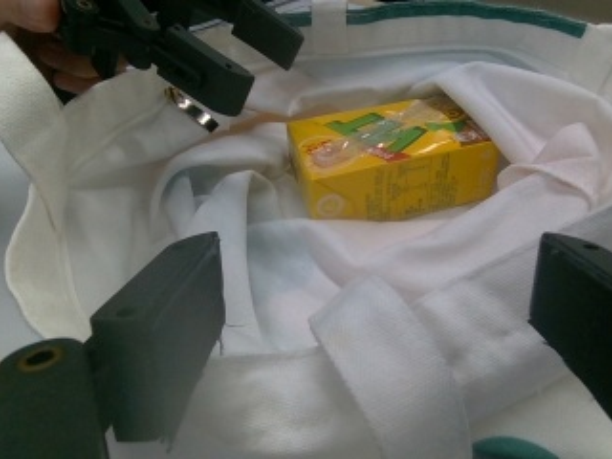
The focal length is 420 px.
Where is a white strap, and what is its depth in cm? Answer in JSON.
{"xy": [375, 339], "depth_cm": 9.4}
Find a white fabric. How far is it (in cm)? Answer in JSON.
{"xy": [607, 178], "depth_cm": 17.2}
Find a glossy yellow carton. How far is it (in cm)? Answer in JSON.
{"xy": [394, 161], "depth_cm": 21.3}
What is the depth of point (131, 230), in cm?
21.9
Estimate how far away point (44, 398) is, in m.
0.052
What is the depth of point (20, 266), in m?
0.143
